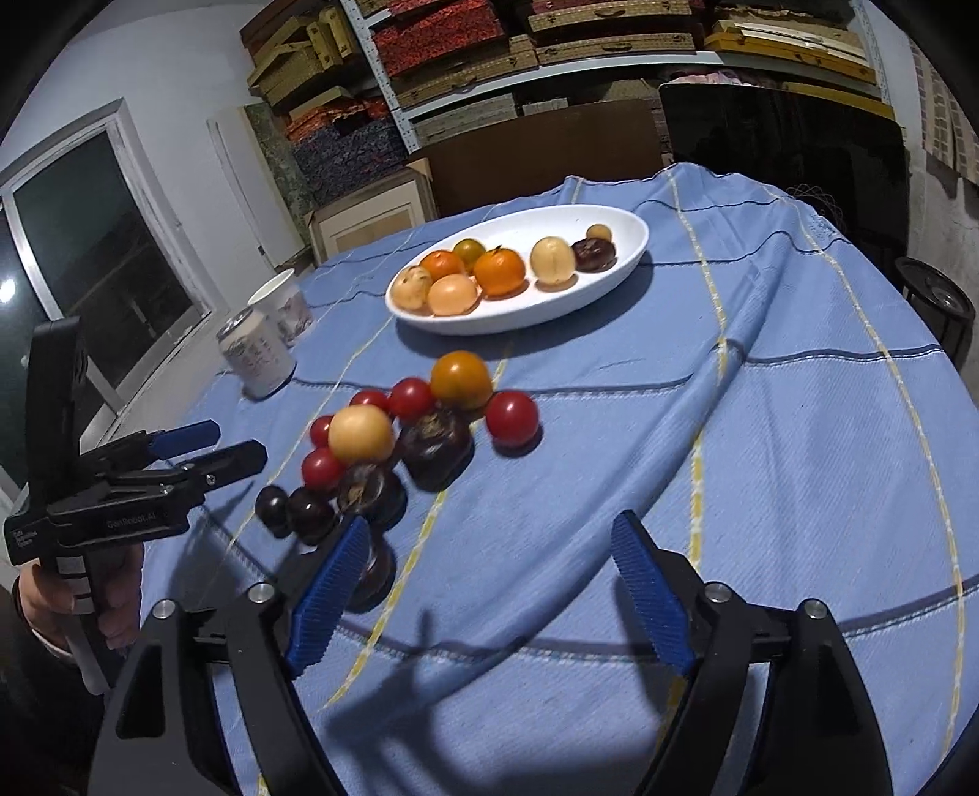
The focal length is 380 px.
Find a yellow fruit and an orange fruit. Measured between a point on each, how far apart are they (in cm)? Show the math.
Yellow fruit: at (361, 435), depth ~ 20.9 cm
Orange fruit: at (461, 380), depth ~ 22.2 cm
Difference across the image ~ 6.5 cm
Depth difference = 22.2 - 20.9 = 1.3 cm
Distance = sqrt(difference across the image**2 + depth difference**2) = sqrt(6.5**2 + 1.3**2) = 6.6 cm
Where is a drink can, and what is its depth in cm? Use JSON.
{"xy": [257, 359], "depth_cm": 33.7}
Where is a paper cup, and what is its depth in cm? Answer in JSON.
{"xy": [282, 302], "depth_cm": 39.7}
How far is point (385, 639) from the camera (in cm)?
15.0
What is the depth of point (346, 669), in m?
0.142
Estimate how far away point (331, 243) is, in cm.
142.1
